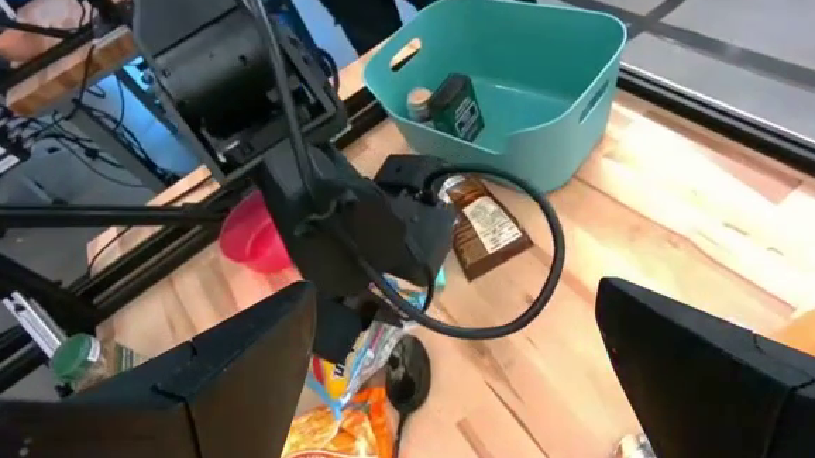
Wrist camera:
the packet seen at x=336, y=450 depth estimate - 38 centimeters
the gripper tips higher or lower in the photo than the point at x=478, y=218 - lower
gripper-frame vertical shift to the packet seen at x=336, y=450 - 25 centimeters down
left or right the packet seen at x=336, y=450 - left
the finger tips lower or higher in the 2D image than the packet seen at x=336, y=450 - higher
